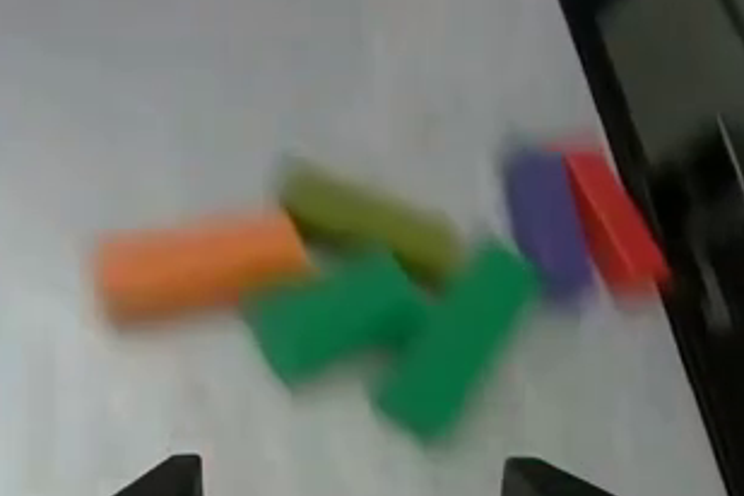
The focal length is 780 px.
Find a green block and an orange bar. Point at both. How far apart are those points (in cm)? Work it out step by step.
Green block: pixel (437, 374), depth ≈ 27.3 cm
Orange bar: pixel (174, 270), depth ≈ 25.7 cm
Difference across the image ≈ 9.6 cm
Depth difference = 27.3 - 25.7 = 1.6 cm
Distance = √(difference across the image² + depth difference²) = √(9.6² + 1.6²) = 9.7 cm
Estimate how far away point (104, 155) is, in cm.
28.9
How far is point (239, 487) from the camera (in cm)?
24.7
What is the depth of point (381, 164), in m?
0.33
